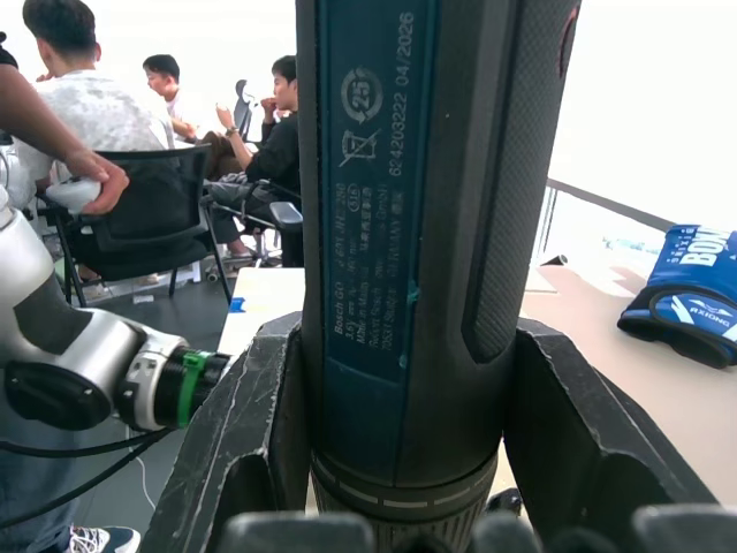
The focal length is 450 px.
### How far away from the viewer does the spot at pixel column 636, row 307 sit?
Its depth is about 58.5 cm.

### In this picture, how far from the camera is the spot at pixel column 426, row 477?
That's 7.4 cm.

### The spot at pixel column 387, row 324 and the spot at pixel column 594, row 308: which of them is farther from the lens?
It's the spot at pixel column 594, row 308.

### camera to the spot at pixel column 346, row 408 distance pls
It's 7.3 cm away.

